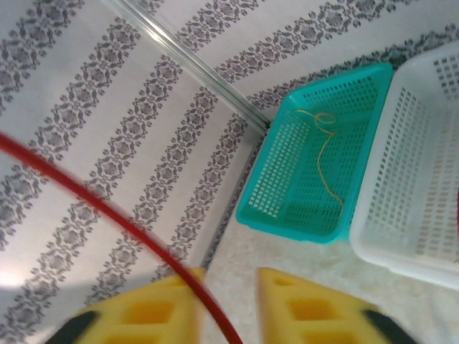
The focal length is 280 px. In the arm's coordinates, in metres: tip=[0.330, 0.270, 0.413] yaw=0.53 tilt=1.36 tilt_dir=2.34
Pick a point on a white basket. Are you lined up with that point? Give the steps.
White basket: at (404, 228)
Spot straight below the gripper: (231, 281)
Gap right in the image ≈ -0.008 m (as if seen from straight overhead; perspective puts the point's pixel right of the landing spot)
Gap up in the image ≈ 0.205 m
Image right, in the arm's axes = (cos(yaw), sin(yaw)) = (cos(0.53), sin(0.53)) = (0.863, 0.506)
Image up, in the arm's axes = (-sin(yaw), cos(yaw)) = (-0.506, 0.863)
Move = gap right × image right + gap up × image up = -0.008 × (0.863, 0.506) + 0.205 × (-0.506, 0.863) = (-0.111, 0.173) m
Target = tip + move = (0.330, 0.270) + (-0.111, 0.173) = (0.219, 0.443) m
Distance to move = √((-0.111)² + 0.173²) = 0.206 m
Lined up (within 0.02 m)? 0.206 ≥ 0.02, so no
